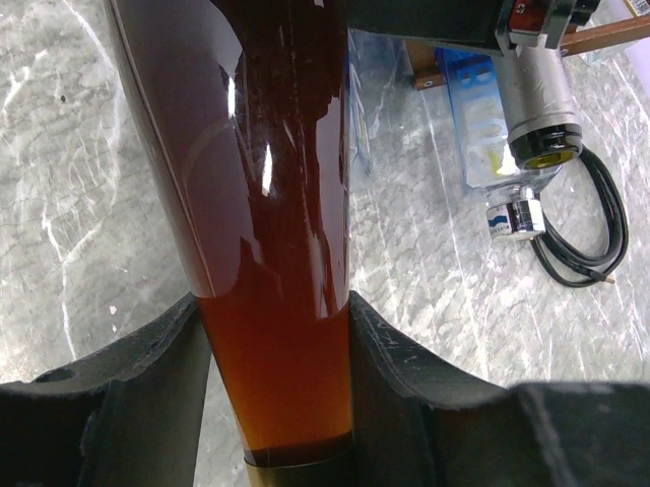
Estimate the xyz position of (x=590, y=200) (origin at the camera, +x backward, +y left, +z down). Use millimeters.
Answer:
(-485, -284, -46)

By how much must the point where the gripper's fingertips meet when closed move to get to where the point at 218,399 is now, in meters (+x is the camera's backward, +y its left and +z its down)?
(-0.104, 0.048, 0.073)

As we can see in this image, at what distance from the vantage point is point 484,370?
0.358 meters

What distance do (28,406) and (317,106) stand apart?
92 mm

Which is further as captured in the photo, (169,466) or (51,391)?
(169,466)

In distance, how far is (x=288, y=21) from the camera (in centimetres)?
10.4

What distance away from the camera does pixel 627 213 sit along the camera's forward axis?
1.693 feet

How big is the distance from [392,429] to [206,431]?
20.6cm

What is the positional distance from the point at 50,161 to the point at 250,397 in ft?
0.624

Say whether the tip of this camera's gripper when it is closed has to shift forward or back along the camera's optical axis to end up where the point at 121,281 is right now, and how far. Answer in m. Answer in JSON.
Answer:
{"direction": "forward", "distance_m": 0.091}

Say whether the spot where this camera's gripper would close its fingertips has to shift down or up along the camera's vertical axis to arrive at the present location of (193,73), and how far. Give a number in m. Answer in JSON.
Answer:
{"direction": "up", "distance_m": 0.060}

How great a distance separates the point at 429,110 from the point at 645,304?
33.2 cm

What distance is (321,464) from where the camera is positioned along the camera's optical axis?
0.131 m

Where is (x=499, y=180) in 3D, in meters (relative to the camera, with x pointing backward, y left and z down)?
(-0.296, -0.115, -0.042)

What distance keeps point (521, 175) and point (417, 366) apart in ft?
0.808

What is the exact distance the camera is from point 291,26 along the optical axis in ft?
0.343

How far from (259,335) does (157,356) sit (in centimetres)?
4.2

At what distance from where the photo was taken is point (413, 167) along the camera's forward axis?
1.207 ft

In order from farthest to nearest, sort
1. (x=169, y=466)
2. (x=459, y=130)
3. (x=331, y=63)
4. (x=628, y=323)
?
1. (x=628, y=323)
2. (x=459, y=130)
3. (x=331, y=63)
4. (x=169, y=466)

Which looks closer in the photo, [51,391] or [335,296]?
[51,391]

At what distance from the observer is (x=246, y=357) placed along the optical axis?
12.6 centimetres

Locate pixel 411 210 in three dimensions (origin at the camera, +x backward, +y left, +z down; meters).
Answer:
(-0.357, -0.069, -0.026)

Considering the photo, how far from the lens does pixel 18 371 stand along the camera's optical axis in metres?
0.207

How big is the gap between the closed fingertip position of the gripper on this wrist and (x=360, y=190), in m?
0.199

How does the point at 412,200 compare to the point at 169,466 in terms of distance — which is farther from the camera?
the point at 412,200

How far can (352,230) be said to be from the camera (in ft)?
1.062

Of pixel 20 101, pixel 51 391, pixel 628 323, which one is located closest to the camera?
pixel 51 391
